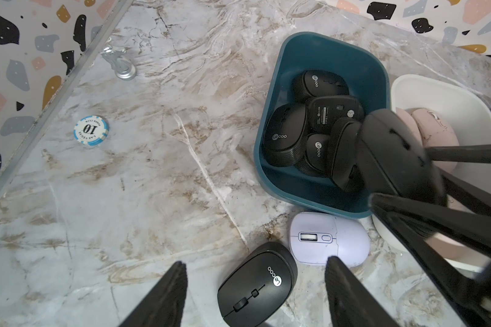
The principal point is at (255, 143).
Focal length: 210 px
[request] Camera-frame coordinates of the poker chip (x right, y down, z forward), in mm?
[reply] [-219, -32, 281]
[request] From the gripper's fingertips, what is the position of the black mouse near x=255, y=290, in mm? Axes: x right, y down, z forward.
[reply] [3, 88, 127]
